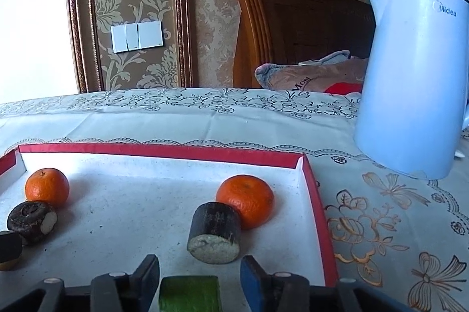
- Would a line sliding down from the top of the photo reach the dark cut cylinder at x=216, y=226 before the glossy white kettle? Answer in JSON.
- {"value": "no"}
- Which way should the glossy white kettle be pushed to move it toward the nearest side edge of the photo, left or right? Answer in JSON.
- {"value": "right"}
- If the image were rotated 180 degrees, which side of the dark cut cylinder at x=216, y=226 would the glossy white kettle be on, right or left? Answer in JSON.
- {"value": "left"}
